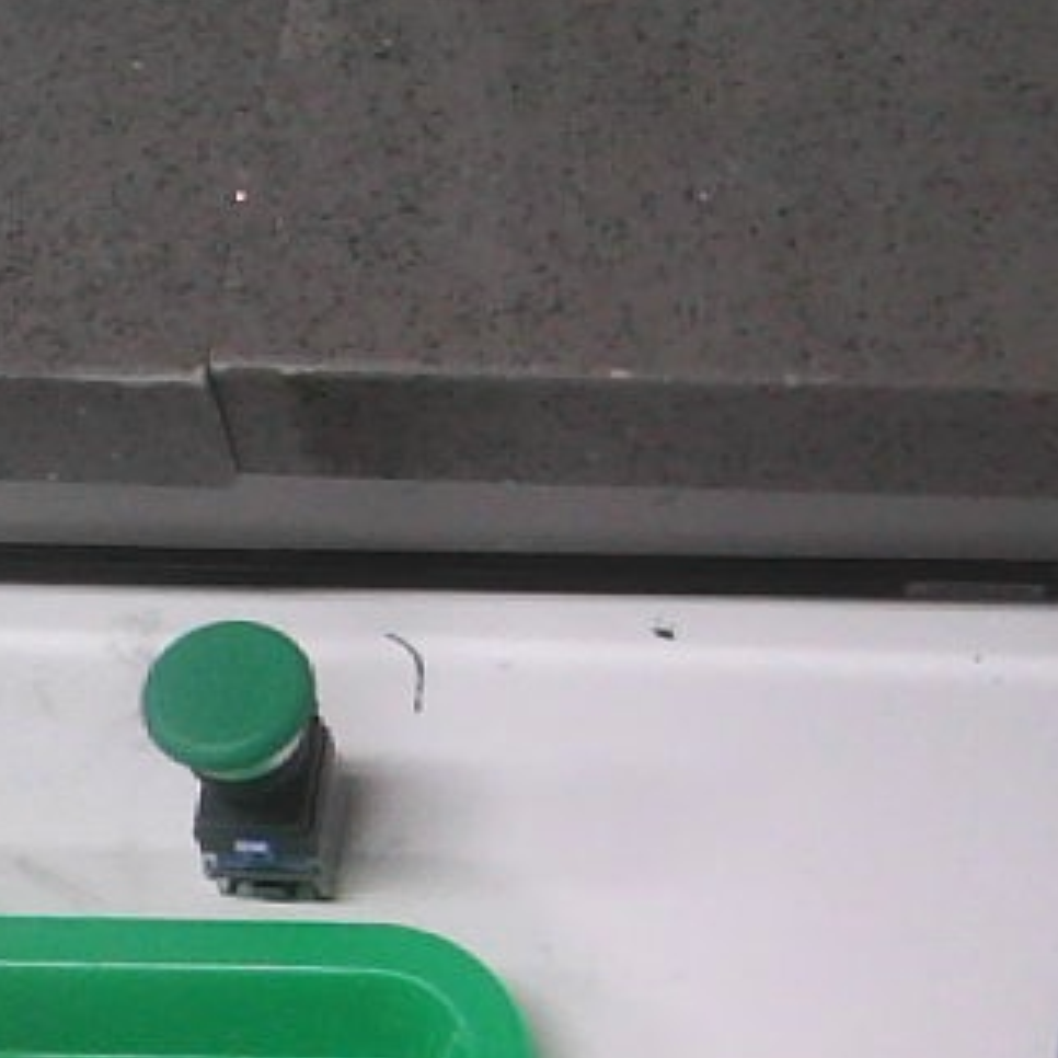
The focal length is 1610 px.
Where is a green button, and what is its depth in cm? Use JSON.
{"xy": [234, 688], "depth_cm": 35.3}
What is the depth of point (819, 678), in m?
0.441
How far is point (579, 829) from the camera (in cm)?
41.8
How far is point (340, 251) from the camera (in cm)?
39.7
